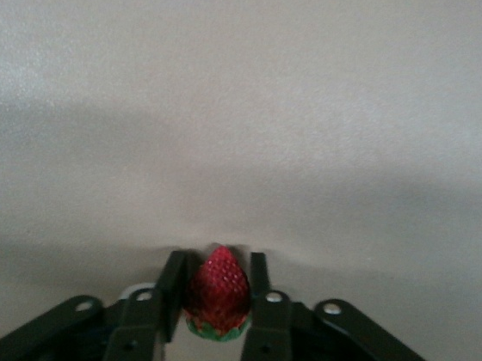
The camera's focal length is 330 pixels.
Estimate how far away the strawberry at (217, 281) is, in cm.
13.5
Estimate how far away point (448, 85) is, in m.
0.172
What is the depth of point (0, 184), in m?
0.143
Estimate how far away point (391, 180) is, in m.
0.170
